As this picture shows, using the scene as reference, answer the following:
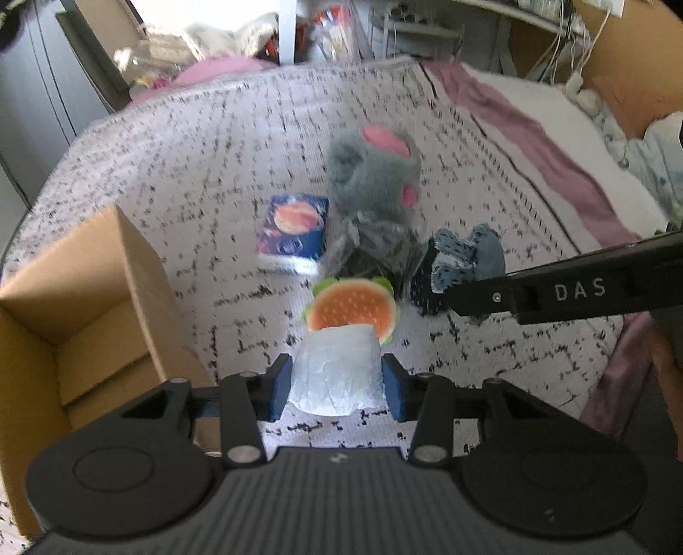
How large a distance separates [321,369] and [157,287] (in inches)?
5.45

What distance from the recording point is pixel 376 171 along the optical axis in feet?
0.81

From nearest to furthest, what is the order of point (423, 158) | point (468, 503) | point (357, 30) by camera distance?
point (468, 503) < point (423, 158) < point (357, 30)

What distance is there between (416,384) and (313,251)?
164mm

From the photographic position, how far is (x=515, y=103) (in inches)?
19.68

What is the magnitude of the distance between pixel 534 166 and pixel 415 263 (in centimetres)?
29.4

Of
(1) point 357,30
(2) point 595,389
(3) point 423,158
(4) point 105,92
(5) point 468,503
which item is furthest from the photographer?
(1) point 357,30

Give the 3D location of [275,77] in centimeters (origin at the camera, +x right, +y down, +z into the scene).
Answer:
(-11.7, -39.7, 50.4)

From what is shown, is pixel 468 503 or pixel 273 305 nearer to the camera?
pixel 468 503

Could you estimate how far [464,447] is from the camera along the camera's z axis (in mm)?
171

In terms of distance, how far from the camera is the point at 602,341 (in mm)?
214

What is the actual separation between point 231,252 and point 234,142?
0.666 feet

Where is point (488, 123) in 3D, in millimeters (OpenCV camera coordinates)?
(248, -265, 430)

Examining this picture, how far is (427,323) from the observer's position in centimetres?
23.0

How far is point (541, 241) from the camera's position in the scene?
286mm

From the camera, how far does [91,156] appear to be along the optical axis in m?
0.40

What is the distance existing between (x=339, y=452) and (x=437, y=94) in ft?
2.06

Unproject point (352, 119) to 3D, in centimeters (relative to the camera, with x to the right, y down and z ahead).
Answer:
(2.1, -22.9, 39.7)

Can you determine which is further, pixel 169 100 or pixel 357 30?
pixel 357 30

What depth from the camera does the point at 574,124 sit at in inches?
19.71

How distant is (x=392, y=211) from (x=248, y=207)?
0.14 meters

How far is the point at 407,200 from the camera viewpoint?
0.27m

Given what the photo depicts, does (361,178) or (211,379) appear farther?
(361,178)
